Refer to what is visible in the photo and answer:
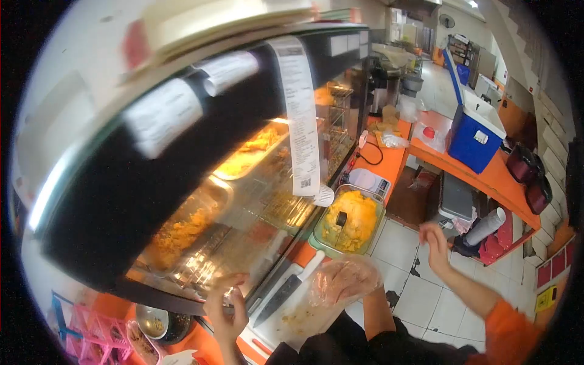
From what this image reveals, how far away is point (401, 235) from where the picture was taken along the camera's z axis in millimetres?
1429

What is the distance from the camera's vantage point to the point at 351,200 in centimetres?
72.1

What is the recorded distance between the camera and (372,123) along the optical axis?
107.6 cm

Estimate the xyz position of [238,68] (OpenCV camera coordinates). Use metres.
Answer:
(-0.055, -0.111, 0.148)

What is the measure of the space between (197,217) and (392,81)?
1281 millimetres

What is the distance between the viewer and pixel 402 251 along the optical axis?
1362mm

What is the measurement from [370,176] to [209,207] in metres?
0.685

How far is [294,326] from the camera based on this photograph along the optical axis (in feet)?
1.544

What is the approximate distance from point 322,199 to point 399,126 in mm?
893

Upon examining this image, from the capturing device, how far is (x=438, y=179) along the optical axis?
1.330 m

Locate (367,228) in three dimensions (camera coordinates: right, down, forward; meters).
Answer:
(0.262, 0.163, 0.634)

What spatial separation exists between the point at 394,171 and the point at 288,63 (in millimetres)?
812

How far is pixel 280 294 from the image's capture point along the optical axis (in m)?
0.558

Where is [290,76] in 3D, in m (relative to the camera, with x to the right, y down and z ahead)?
(-0.007, -0.140, 0.213)

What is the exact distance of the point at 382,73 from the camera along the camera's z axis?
0.888 meters

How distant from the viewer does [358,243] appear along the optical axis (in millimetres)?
640

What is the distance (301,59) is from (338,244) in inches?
24.04
